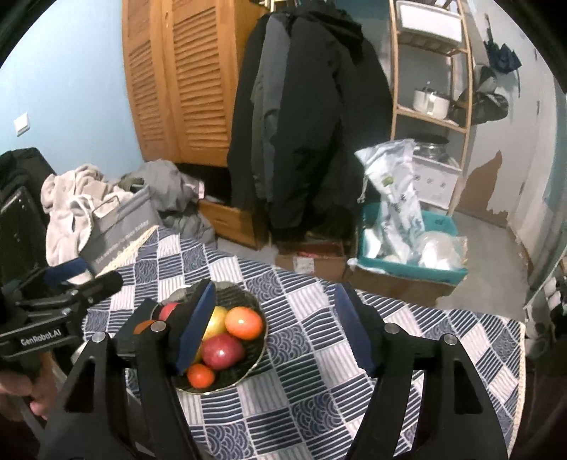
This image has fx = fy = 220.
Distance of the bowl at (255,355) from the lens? 307mm
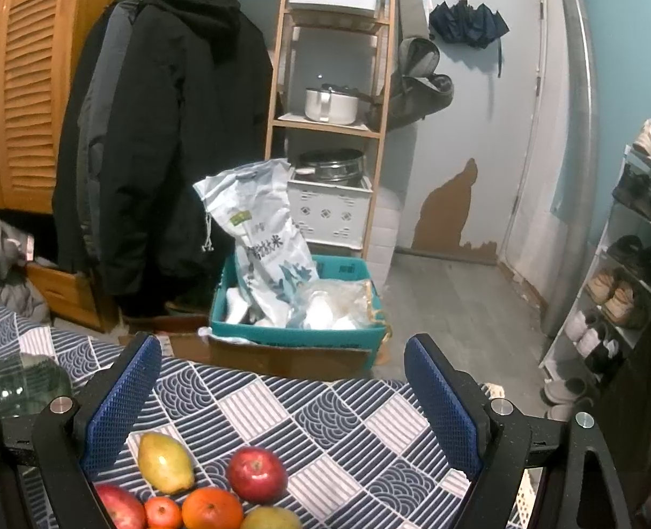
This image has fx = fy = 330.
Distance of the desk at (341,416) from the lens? 439mm
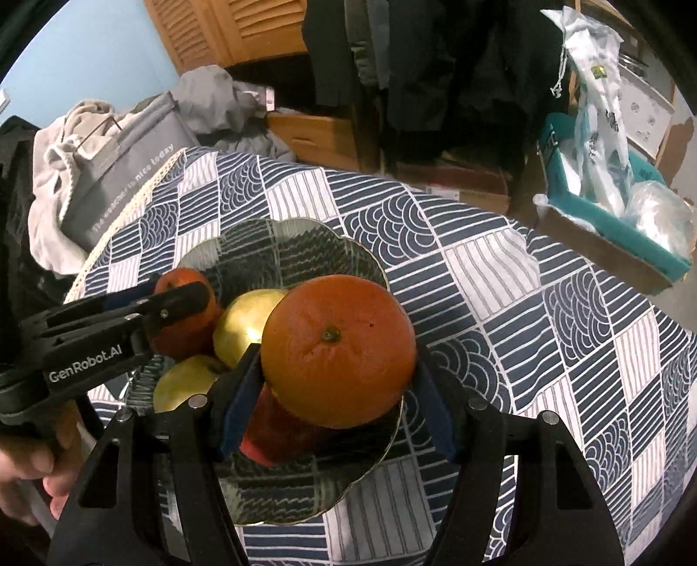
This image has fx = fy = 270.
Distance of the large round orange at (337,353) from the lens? 93mm
